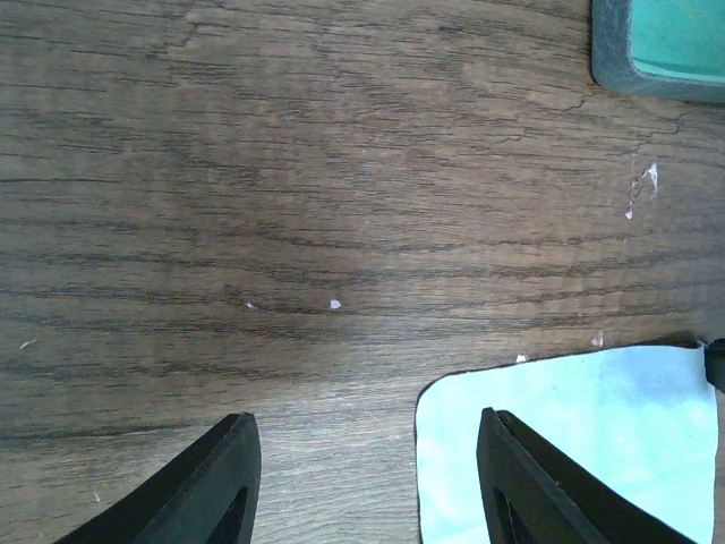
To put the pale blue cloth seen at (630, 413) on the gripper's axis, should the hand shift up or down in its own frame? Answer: It's down.
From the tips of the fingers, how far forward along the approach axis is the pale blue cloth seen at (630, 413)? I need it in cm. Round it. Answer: 6 cm in the pointing direction.
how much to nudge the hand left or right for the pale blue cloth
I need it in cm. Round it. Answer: My estimate is 10 cm to the right.
